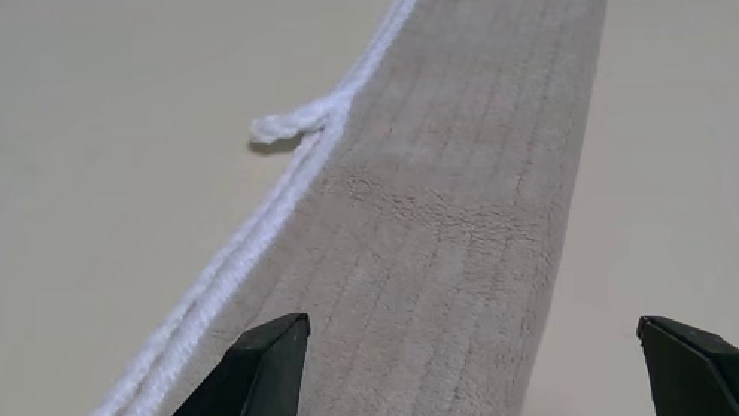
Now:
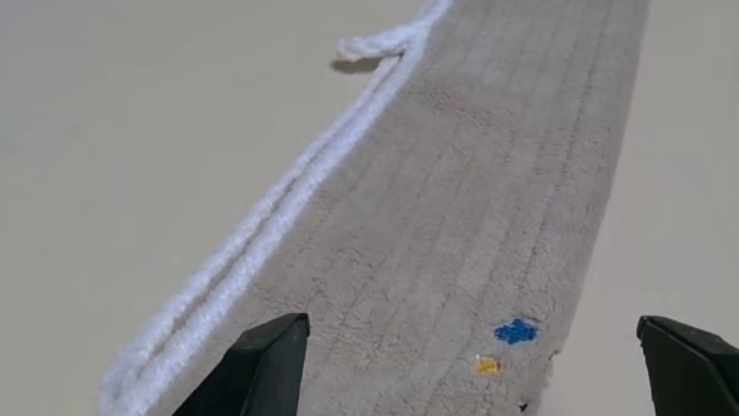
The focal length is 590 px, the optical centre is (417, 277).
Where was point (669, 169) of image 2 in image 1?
[619, 257]
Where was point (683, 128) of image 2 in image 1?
[634, 203]
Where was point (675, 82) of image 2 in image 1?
[626, 145]
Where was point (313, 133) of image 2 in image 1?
[216, 238]
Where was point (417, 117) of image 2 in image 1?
[333, 211]
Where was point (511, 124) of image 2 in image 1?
[438, 215]
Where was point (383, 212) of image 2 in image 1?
hidden
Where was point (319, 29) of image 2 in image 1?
[234, 105]
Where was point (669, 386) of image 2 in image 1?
on the gripper
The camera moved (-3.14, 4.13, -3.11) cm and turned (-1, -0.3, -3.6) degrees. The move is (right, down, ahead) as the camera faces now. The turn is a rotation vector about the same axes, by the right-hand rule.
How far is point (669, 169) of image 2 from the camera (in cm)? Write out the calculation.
Match in image 1: (619, 257)
Lens distortion: small
With the camera's turn undone = (619, 257) rotated by (1, 0.3, 3.6) degrees = (624, 260)
Parallax in y = 260 - 169 = 91 px
Pixels from centre = 260 - 277 = -17 px
Depth = (focal length · move down - pixels from centre · move ahead) / parallax = (590 · 4.13 - (-17) · (-3.11)) / 91 = (2436.7 - 52.87) / 91 = 2383.83 / 91 = 26.2 cm
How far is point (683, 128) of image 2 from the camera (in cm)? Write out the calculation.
Match in image 1: (634, 203)
Lens distortion: small
With the camera's turn undone = (634, 203) rotated by (1, 0.3, 3.6) degrees = (643, 206)
Parallax in y = 206 - 128 = 78 px
Pixels from centre = 206 - 277 = -71 px
Depth = (focal length · move down - pixels from centre · move ahead) / parallax = (590 · 4.13 - (-71) · (-3.11)) / 78 = (2436.7 - 220.81) / 78 = 2215.89 / 78 = 28.4 cm
